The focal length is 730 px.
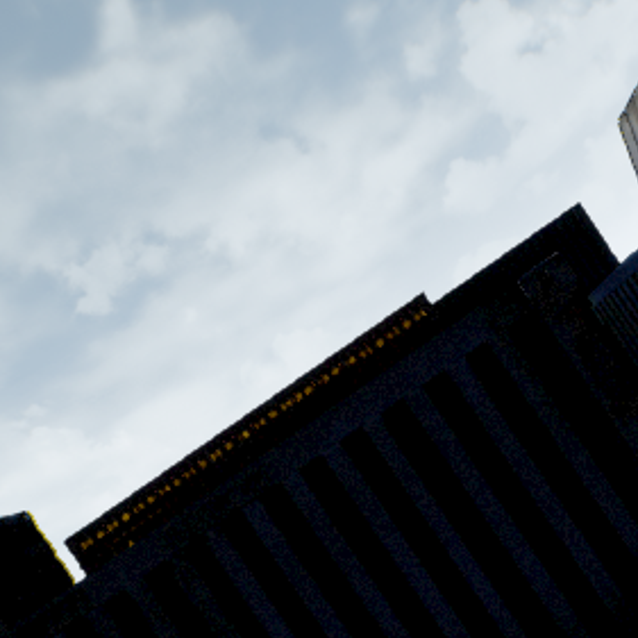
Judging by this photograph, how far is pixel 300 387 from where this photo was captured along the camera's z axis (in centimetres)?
2022

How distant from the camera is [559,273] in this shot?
4180 millimetres

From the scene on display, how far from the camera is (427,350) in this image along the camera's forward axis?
4.27 meters

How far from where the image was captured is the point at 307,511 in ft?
13.9

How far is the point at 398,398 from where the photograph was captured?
14.0ft

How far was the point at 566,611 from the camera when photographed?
12.8 feet

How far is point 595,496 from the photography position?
398 centimetres

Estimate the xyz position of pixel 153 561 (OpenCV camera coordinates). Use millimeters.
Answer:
(-996, 1494, 4330)

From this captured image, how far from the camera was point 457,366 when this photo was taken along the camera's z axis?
13.9 ft

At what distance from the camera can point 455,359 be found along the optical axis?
424 centimetres
